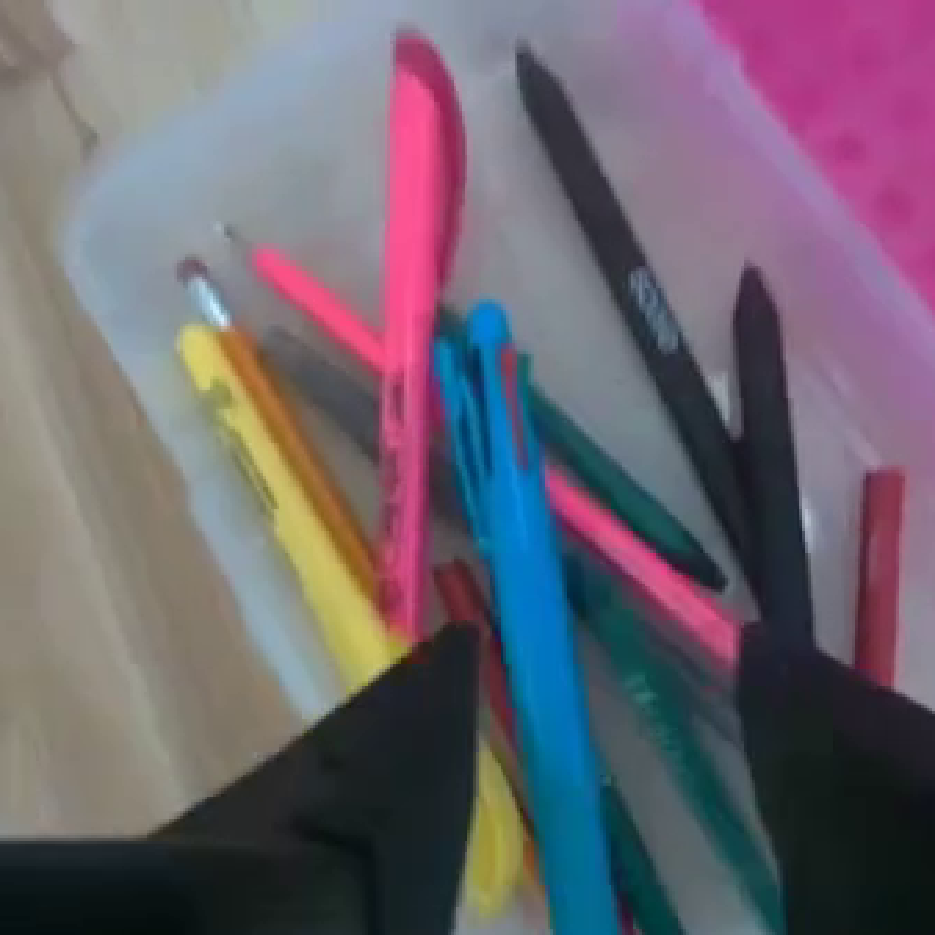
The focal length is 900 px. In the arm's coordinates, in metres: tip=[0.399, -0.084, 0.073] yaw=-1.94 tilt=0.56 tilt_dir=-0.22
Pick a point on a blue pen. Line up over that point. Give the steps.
Blue pen: at (524, 596)
Spot straight below the gripper: (612, 666)
Offset right in the image: about -0.016 m
Offset up in the image: about 0.013 m
Image right, in the arm's axes = (cos(yaw), sin(yaw)) = (cos(-1.94), sin(-1.94)) = (-0.361, -0.933)
Image up, in the arm's axes = (-sin(yaw), cos(yaw)) = (0.933, -0.361)
Move = offset right * image right + offset up * image up = -0.016 * (-0.361, -0.933) + 0.013 * (0.933, -0.361) = (0.018, 0.010) m
New position = tip + move = (0.399, -0.084) + (0.018, 0.010) = (0.417, -0.074) m
Length of the move = sqrt(0.018^2 + 0.010^2) = 0.021 m
Lined up before the move (within 0.02 m)? 0.021 >= 0.02, so no
